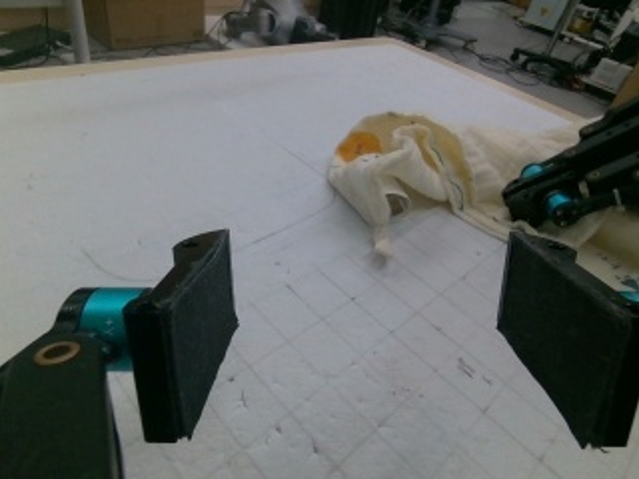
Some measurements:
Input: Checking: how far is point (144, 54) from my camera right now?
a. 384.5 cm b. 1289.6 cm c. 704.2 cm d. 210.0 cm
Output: d
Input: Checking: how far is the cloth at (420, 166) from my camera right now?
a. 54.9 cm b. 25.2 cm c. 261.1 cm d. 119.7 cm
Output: b
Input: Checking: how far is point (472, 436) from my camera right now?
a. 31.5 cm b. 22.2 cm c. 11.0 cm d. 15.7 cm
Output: d
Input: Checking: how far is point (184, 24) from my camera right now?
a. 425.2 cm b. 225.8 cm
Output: b
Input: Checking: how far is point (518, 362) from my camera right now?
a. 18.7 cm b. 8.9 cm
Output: a
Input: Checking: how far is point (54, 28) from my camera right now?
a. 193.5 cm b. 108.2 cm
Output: a
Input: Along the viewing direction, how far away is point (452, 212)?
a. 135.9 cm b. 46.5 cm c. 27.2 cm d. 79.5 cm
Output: c
